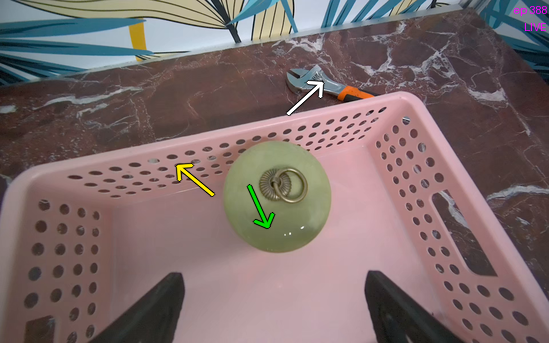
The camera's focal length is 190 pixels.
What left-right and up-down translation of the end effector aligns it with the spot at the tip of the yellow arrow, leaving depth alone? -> Left: 9 centimeters, up: 1 centimeter
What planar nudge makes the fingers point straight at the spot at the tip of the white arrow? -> Right: 7 centimeters, up: 7 centimeters
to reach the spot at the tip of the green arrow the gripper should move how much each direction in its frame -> Left: 0 centimeters, up: 0 centimeters, forward: 3 centimeters
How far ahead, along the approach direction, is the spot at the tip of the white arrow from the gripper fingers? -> 25 centimeters
